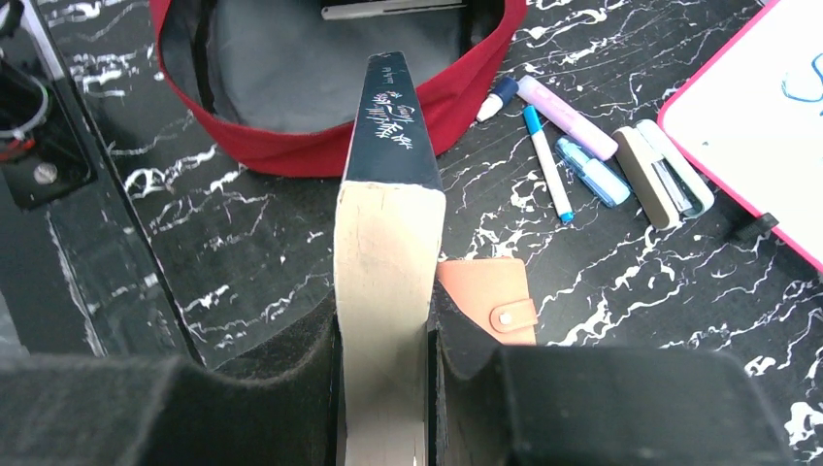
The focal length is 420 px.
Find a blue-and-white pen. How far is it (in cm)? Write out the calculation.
Position in the image: (546, 165)
Edge pixels: (526, 107), (568, 221)
Apparent size = sqrt((568 - 526)**2 + (221 - 107)**2) = 121 px
True size ~ 12.4 cm
Distance = focal length * true size / apparent size = 420 * 12.4 / 121 = 43.0 cm
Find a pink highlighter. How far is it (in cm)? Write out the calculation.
Position in the image: (566, 118)
Edge pixels: (520, 80), (613, 155)
Apparent size = sqrt((613 - 520)**2 + (155 - 80)**2) = 119 px
True size ~ 11.8 cm
Distance = focal length * true size / apparent size = 420 * 11.8 / 119 = 41.6 cm
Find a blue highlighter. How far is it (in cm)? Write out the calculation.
Position in the image: (593, 174)
Edge pixels: (558, 139), (623, 200)
Apparent size = sqrt((623 - 558)**2 + (200 - 139)**2) = 89 px
True size ~ 8.5 cm
Distance = focal length * true size / apparent size = 420 * 8.5 / 89 = 40.1 cm
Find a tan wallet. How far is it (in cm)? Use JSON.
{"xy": [490, 302], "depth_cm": 35.6}
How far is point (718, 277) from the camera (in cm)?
38.9
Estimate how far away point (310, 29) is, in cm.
42.8
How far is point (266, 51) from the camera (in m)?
0.415
